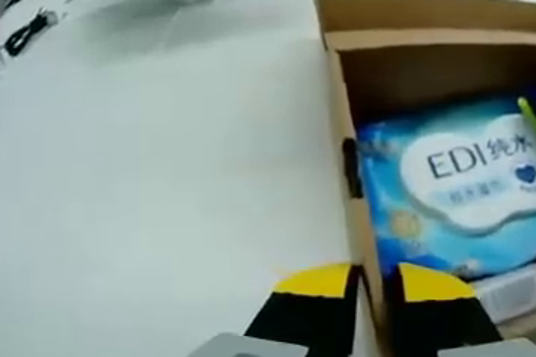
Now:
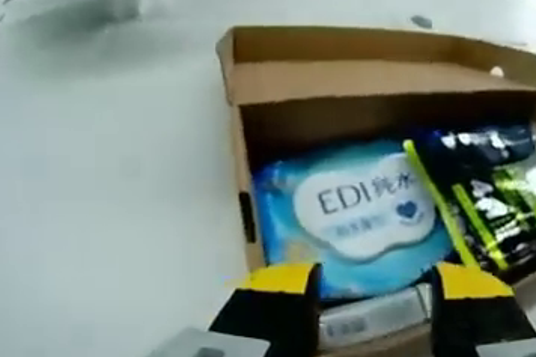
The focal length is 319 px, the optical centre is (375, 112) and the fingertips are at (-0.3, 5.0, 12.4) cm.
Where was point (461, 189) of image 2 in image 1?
out of view
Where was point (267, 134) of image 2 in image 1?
[367, 93]
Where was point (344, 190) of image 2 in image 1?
[456, 152]
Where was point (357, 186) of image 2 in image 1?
[471, 147]
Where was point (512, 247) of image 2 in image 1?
out of view
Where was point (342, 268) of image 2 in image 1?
[458, 242]
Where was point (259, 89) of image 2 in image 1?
[357, 43]
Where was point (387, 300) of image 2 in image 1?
[508, 279]
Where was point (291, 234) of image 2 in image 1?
[396, 203]
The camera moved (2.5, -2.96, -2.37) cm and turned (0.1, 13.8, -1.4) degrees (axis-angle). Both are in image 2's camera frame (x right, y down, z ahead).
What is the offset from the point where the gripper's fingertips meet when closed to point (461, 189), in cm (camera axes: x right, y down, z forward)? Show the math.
Same point in image 1: out of view, so can't triangulate
Depth by eye ≈ 22.4 cm
Right of the camera ≈ 6.3 cm
Down from the camera ≈ 5.7 cm
From the fingertips = (right, down, depth) - fingertips = (6.3, 5.7, 22.4) - (-0.3, 5.0, 12.4) = (6.6, 0.7, 10.0) cm
Between the fingers? no
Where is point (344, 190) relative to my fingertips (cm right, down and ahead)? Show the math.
Same point in image 1: (456, 152)
Lens distortion: small
Without the rotation = (456, 152) rotated by (-0.1, -13.8, 1.4) degrees = (377, 152)
Disparity in y = 152 - 190 = -38 px
Pixels from centre = 152 - 112 = 40 px
Depth = (focal length * move down - pixels from centre * move ahead) / disparity = (319 * (-2.96) - 40 * (-2.37)) / (-38) = (-944.24 - (-94.8)) / (-38) = -849.44 / (-38) = 22.4 cm
Right of the camera ≈ -2.3 cm
Down from the camera ≈ 5.6 cm
From the fingertips = (right, down, depth) - fingertips = (-2.3, 5.6, 22.4) - (-0.3, 5.0, 12.4) = (-2.0, 0.6, 10.0) cm
Between the fingers? no
